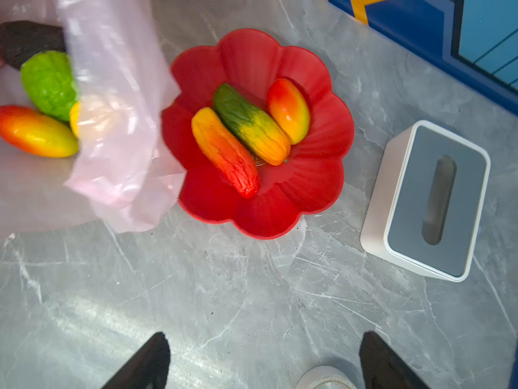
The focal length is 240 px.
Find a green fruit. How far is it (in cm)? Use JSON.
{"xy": [45, 72], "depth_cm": 27.0}
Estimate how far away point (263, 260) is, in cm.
33.3
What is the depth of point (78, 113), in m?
0.15
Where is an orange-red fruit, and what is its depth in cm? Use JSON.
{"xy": [220, 146], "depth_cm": 29.5}
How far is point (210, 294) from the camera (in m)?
0.32
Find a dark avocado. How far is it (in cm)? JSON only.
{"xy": [23, 39], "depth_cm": 28.4}
